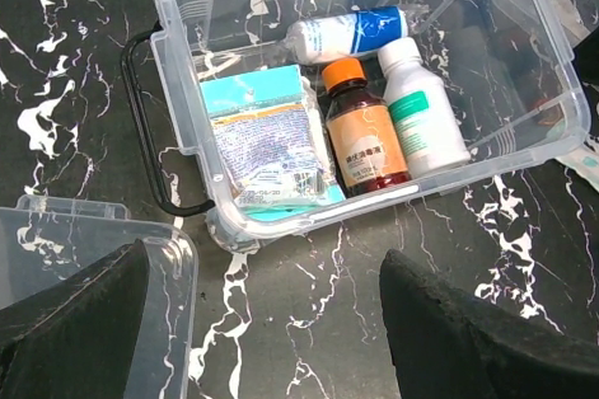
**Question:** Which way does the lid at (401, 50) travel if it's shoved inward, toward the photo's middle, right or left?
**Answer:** left

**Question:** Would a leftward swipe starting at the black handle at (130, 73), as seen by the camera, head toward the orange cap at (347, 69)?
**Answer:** no

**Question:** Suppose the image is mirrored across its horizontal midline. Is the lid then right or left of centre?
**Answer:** right

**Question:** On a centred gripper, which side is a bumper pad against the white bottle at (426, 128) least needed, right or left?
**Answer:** left

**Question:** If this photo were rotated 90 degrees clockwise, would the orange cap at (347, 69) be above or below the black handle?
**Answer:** below

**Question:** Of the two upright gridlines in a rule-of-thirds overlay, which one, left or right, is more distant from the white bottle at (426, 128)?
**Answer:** left

